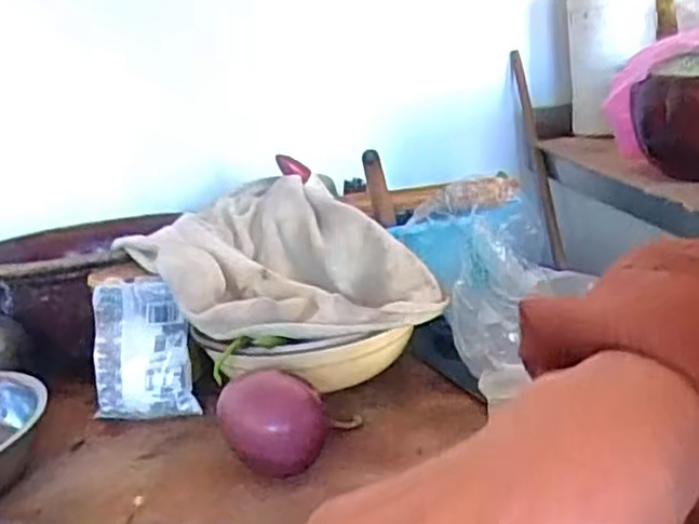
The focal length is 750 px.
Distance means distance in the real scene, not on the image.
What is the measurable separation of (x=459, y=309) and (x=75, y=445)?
1.291 feet

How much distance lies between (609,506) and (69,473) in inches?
23.32

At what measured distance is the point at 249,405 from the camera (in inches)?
24.21

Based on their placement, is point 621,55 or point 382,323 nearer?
point 382,323

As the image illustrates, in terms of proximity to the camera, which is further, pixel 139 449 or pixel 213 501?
pixel 139 449

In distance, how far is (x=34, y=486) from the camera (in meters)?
0.642

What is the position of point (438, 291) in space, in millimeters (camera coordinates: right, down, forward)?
(91, 30, 769)

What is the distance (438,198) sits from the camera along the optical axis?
866 millimetres

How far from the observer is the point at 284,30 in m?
0.695

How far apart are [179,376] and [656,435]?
58.8cm

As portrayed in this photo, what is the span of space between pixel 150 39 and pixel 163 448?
0.449m

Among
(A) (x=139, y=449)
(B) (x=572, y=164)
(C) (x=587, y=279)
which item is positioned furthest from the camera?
(B) (x=572, y=164)

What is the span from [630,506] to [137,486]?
0.533m

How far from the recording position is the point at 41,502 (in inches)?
24.40

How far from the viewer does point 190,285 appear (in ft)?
2.467

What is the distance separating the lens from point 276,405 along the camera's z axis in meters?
0.609

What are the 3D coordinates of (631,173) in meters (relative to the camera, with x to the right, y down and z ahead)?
(0.364, -0.114, 0.966)

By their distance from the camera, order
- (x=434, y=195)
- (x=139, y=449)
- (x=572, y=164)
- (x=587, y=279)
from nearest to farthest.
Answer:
(x=139, y=449) < (x=587, y=279) < (x=434, y=195) < (x=572, y=164)

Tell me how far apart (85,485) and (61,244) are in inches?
19.65

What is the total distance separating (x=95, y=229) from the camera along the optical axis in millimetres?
1093

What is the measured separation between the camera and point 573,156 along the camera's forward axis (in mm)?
1052

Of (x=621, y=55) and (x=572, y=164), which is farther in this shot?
(x=621, y=55)

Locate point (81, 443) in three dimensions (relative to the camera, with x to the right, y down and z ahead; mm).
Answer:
(-254, 172, 709)
